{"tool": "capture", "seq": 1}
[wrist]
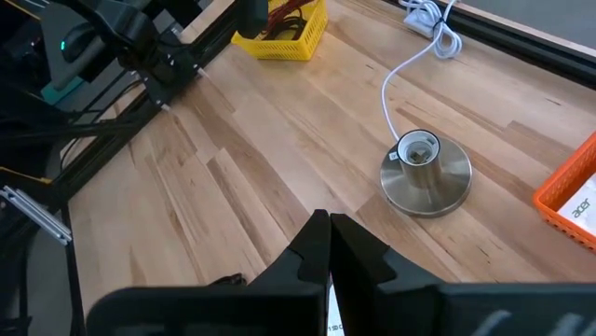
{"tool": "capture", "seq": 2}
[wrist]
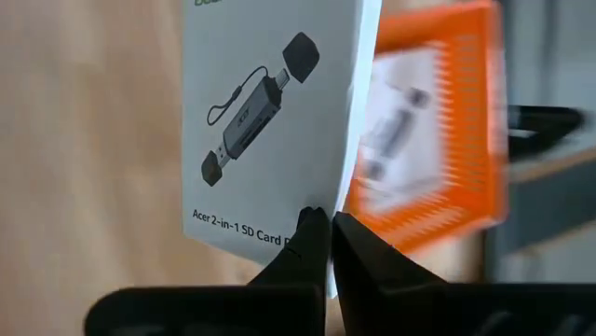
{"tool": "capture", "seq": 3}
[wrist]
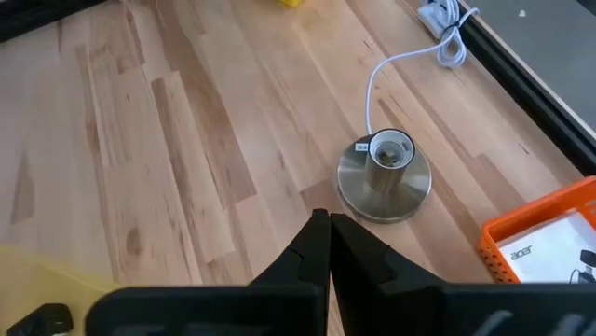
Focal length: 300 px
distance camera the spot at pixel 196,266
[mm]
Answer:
327 mm
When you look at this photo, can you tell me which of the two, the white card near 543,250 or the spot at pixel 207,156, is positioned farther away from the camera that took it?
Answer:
the spot at pixel 207,156
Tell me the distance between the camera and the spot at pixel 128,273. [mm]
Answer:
333 mm
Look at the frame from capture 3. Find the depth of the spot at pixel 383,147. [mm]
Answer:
280 mm
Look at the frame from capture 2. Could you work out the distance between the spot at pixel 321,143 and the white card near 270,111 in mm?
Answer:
22 mm
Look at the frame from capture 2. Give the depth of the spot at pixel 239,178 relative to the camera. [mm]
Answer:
116 mm
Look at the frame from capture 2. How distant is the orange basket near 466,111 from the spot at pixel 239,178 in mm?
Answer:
195 mm
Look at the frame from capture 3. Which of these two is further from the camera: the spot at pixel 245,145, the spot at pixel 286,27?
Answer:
the spot at pixel 286,27
